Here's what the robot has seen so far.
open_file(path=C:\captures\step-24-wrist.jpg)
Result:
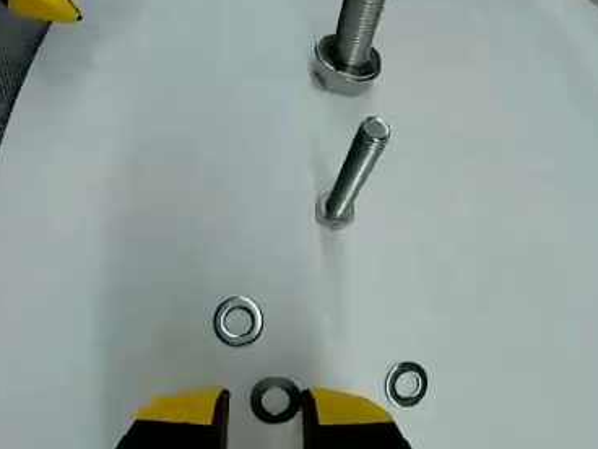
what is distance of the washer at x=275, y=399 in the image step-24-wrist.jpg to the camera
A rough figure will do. About 122 mm
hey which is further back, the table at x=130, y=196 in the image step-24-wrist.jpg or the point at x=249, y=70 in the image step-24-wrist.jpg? The point at x=249, y=70 in the image step-24-wrist.jpg
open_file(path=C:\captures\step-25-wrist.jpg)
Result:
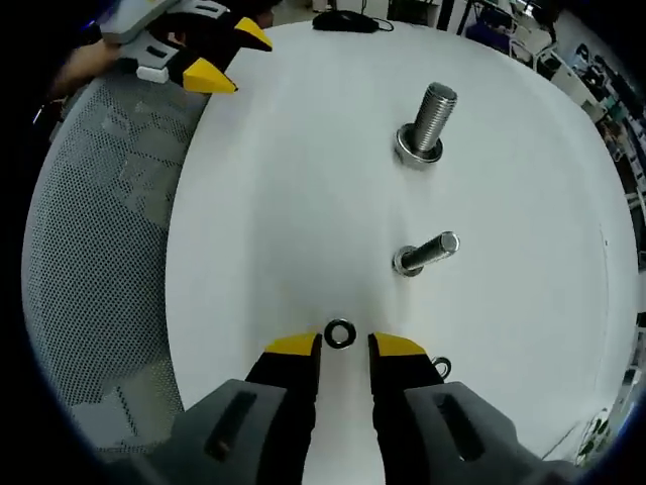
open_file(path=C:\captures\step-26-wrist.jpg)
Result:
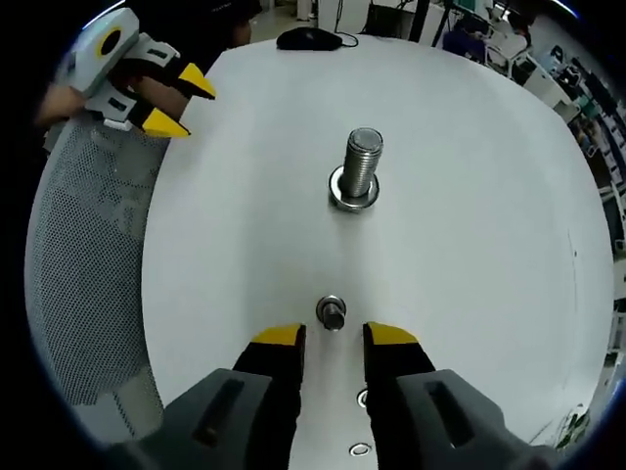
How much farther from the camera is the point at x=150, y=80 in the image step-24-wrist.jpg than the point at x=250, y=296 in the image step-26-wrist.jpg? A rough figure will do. 30 mm
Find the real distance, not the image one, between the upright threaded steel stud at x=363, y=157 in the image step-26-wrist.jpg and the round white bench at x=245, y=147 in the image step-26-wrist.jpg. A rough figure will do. About 134 mm
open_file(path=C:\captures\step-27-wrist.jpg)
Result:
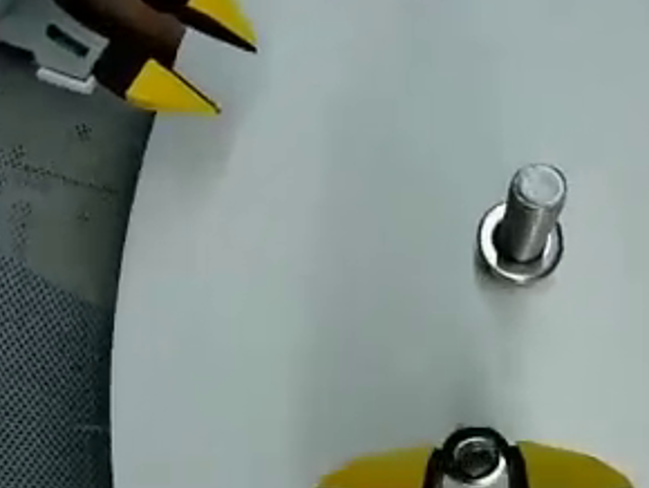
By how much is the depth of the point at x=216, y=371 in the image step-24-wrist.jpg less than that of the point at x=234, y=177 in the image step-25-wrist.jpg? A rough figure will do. 31 mm
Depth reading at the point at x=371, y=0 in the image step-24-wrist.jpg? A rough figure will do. About 129 mm
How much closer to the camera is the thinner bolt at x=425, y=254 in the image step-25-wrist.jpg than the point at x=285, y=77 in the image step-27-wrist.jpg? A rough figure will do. 182 mm
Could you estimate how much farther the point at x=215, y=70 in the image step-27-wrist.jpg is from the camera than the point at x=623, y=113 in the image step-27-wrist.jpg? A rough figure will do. About 84 mm
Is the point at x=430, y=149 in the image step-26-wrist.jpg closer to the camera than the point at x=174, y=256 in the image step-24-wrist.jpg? No
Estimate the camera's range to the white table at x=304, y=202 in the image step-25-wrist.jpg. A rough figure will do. About 147 mm
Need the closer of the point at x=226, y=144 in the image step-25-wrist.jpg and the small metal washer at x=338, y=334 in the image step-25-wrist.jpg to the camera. The small metal washer at x=338, y=334 in the image step-25-wrist.jpg
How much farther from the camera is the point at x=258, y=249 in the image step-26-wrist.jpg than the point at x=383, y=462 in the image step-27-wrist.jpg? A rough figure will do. 54 mm
